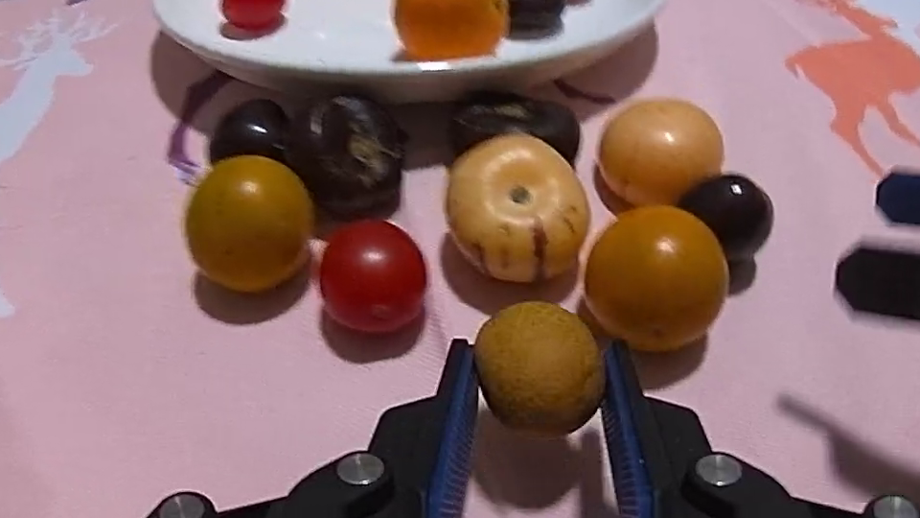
If you packed items into a bag while scanning the picture left to right, would the small round brown fruit at (x=537, y=354) go in after the red tomato at (x=372, y=276)?
Options: no | yes
Answer: yes
The gripper is over the red tomato at (x=372, y=276) and must go to the small round brown fruit at (x=537, y=354). Which way across the image should it move, right or left?
Options: right | left
Answer: right
